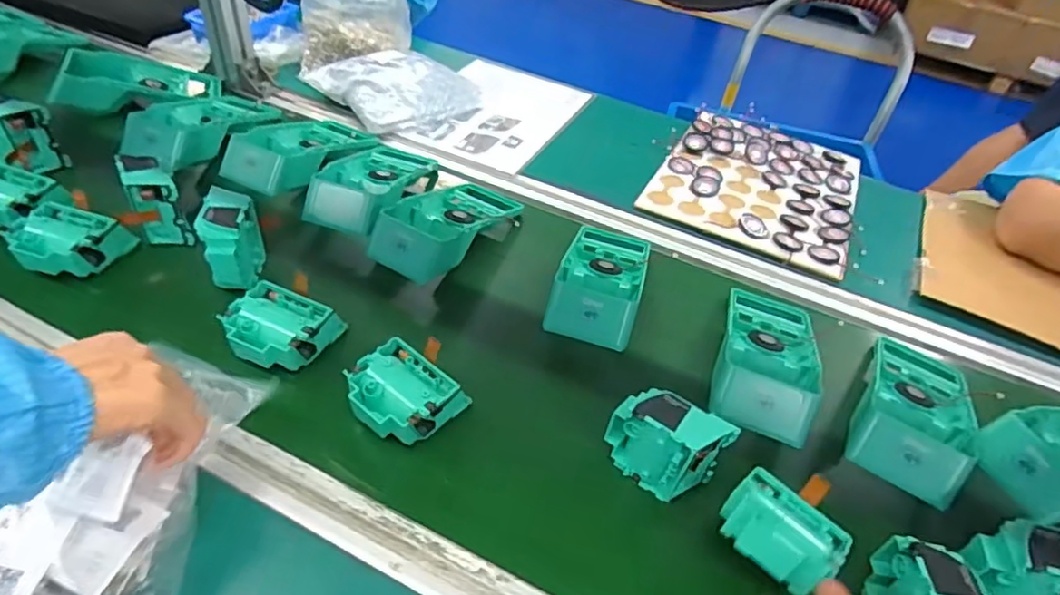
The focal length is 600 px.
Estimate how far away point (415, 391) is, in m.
0.450
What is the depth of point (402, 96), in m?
0.814
